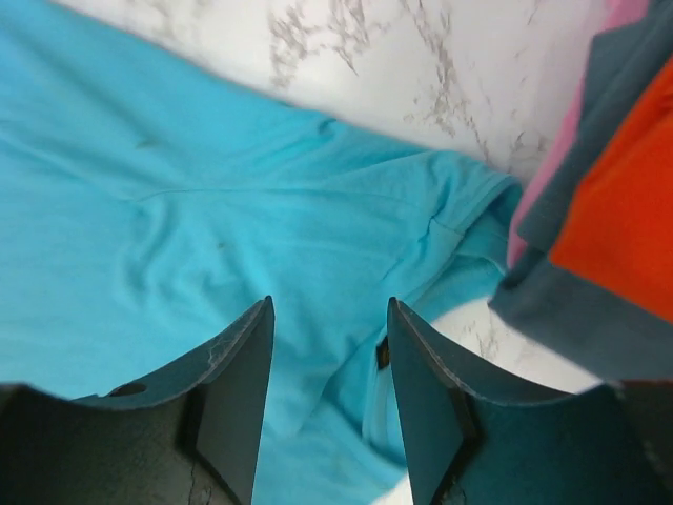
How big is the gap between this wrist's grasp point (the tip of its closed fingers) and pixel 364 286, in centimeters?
11.2

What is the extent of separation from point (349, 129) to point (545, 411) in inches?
9.26

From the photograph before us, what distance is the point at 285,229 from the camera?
26.9 centimetres

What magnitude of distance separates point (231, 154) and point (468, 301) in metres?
0.18

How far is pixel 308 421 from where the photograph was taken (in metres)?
0.27

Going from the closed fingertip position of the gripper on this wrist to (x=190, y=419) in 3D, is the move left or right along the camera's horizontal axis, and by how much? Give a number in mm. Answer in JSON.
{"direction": "left", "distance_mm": 21}

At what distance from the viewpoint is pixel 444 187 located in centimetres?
23.4

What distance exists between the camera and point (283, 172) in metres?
0.26

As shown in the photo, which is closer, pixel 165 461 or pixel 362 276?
pixel 165 461

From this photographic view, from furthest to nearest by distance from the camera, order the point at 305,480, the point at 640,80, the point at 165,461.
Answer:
the point at 305,480, the point at 640,80, the point at 165,461

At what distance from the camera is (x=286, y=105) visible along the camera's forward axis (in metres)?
0.27

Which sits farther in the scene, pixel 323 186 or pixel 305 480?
pixel 305 480

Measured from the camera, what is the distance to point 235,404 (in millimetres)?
92

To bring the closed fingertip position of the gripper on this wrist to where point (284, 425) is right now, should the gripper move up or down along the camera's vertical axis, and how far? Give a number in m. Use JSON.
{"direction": "down", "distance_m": 0.088}

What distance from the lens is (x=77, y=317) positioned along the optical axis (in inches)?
11.48

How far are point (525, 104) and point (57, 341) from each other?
0.35 m

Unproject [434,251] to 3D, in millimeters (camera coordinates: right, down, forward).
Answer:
(58, -1, 240)

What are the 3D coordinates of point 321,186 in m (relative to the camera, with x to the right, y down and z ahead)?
(-0.008, -0.042, 0.258)

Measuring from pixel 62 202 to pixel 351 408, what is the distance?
0.806ft

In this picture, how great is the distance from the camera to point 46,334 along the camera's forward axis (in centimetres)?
29.5

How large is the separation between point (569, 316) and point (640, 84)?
0.10 m

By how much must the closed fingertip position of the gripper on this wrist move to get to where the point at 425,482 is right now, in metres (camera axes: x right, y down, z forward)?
(0.022, 0.030, -0.058)

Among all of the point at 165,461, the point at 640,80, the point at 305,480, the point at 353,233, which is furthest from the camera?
the point at 305,480

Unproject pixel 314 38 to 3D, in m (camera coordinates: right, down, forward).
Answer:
(-0.012, -0.137, 0.260)

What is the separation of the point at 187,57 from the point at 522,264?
0.795 ft

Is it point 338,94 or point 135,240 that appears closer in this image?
point 338,94

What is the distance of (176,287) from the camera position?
0.28 meters
